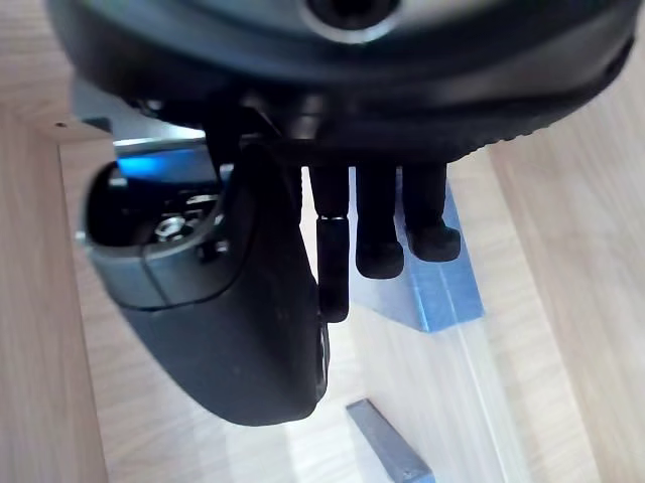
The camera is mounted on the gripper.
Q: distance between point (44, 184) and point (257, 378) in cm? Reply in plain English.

The distance from point (44, 184) to point (257, 378) is 45.8 cm.

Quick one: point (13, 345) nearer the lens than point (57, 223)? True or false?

True.

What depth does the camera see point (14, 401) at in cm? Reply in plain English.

Point (14, 401) appears at a camera distance of 25.5 cm.

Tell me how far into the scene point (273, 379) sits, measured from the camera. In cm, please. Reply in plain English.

The image puts point (273, 379) at a depth of 7.1 cm.

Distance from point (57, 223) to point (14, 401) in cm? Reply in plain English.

The distance from point (14, 401) to point (57, 223) is 21.6 cm.

